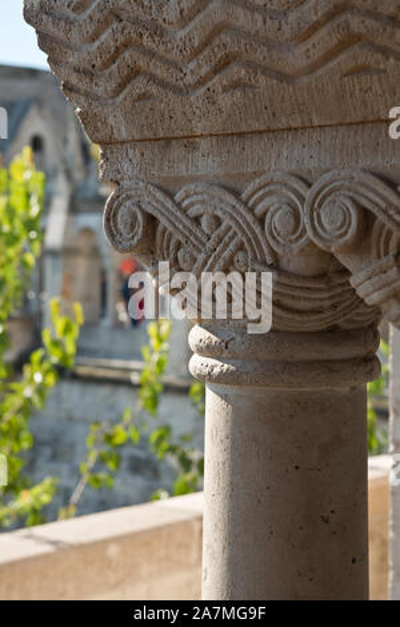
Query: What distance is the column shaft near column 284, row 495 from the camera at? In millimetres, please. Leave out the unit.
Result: 1755
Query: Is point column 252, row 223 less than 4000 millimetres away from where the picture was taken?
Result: yes
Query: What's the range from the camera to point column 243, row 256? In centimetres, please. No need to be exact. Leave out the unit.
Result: 174
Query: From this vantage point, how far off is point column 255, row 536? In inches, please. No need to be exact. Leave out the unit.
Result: 69
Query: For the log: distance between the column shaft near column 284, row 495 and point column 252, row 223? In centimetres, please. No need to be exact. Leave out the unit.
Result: 33
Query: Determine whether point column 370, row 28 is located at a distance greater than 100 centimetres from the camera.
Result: yes
